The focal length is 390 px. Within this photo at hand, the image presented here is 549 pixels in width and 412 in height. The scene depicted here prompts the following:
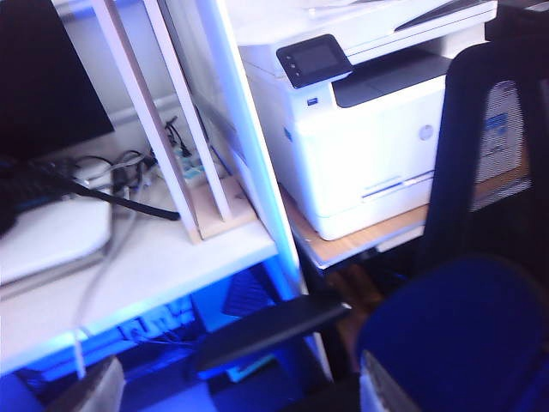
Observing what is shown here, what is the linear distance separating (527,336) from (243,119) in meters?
0.415

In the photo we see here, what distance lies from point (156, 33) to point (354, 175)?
0.369 metres

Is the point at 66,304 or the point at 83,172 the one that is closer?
the point at 66,304

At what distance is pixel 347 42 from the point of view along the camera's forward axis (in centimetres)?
64.9

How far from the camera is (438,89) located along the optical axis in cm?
63.3

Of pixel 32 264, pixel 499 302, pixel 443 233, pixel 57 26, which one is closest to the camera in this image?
pixel 499 302

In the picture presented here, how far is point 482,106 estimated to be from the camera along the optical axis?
0.502 meters

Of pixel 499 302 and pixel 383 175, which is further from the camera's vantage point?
pixel 383 175

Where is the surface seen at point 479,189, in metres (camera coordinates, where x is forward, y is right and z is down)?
(0.739, 0.378, -0.029)

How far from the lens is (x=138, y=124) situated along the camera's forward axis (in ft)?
3.580

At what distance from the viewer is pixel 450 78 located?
0.522 meters

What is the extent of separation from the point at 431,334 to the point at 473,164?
22.8 cm

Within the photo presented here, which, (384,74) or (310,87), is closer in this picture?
(310,87)

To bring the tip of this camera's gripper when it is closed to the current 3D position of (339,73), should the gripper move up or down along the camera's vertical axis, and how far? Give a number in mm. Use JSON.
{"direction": "up", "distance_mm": 227}

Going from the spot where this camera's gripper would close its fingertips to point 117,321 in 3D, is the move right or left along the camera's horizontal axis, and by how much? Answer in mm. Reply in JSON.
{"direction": "left", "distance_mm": 245}

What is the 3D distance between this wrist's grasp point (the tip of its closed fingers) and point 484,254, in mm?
382

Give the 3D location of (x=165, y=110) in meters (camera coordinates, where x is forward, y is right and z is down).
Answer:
(1.092, -0.317, -0.264)

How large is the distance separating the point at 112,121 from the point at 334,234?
722 millimetres

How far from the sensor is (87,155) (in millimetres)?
1071

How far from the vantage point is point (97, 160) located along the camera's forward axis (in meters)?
1.053

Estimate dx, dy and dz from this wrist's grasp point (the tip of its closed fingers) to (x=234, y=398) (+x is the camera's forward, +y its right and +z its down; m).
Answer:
(0.710, -0.083, 0.361)

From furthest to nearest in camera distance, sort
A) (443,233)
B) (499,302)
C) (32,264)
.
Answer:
(32,264) → (443,233) → (499,302)

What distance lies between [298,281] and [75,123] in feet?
2.163

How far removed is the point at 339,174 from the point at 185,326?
106.9cm

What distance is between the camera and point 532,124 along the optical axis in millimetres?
478

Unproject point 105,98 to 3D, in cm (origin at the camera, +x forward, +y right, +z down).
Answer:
(108.7, -48.3, -29.5)

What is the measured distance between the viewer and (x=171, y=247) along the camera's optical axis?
2.371ft
